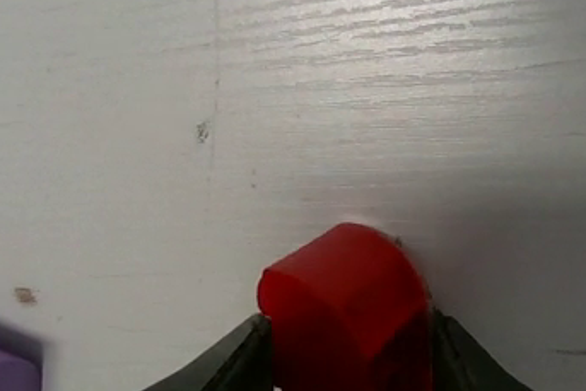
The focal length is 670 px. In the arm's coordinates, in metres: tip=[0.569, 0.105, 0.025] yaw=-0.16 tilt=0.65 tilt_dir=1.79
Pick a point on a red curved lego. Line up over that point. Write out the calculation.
Red curved lego: at (344, 303)
Where the gripper would land: (353, 331)
Offset right in the image ≈ 0.005 m
Offset up in the image ≈ 0.014 m
Image right, in the arm's axes = (cos(yaw), sin(yaw)) = (cos(-0.16), sin(-0.16)) = (0.987, -0.159)
Image up, in the arm's axes = (-sin(yaw), cos(yaw)) = (0.159, 0.987)
Move = offset right * image right + offset up * image up = 0.005 * (0.987, -0.159) + 0.014 * (0.159, 0.987) = (0.007, 0.013) m
Target = tip + move = (0.569, 0.105) + (0.007, 0.013) = (0.576, 0.118) m
Length of the move = sqrt(0.007^2 + 0.013^2) = 0.015 m
Lined up already (within 0.02 m)? 0.015 < 0.02, so yes
